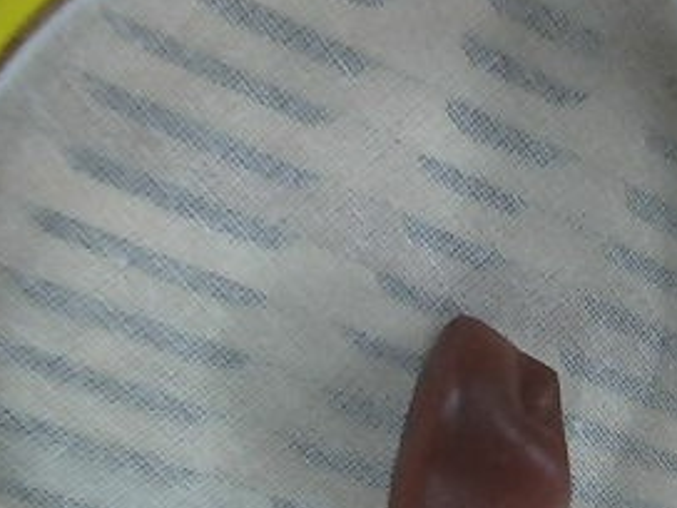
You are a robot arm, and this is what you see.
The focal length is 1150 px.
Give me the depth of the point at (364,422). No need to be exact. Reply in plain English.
From where the picture was taken, the point at (364,422) is about 0.26 metres away.
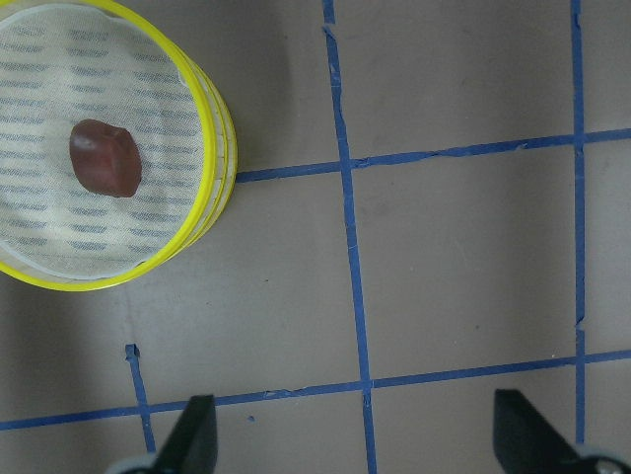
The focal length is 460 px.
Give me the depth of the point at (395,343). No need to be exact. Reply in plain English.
From where the picture was taken, the point at (395,343) is about 0.50 metres away.
